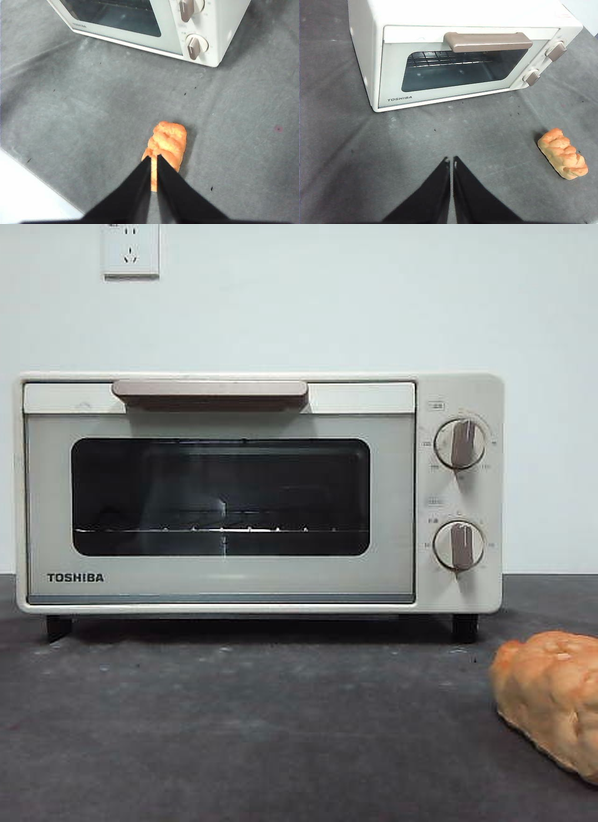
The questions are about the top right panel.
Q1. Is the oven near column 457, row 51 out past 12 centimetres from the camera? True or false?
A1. true

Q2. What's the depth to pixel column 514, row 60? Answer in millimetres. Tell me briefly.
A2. From the viewpoint of this photo, pixel column 514, row 60 is 421 millimetres away.

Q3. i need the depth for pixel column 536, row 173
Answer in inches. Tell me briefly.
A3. Pixel column 536, row 173 sits 16.7 inches from the camera.

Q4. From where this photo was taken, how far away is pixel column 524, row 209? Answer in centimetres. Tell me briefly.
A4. In this image, the depth of pixel column 524, row 209 is roughly 37.3 centimetres.

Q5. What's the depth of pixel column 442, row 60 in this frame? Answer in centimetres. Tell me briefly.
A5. Pixel column 442, row 60 sits 46.9 centimetres from the camera.

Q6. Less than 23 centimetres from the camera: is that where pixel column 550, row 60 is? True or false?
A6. false

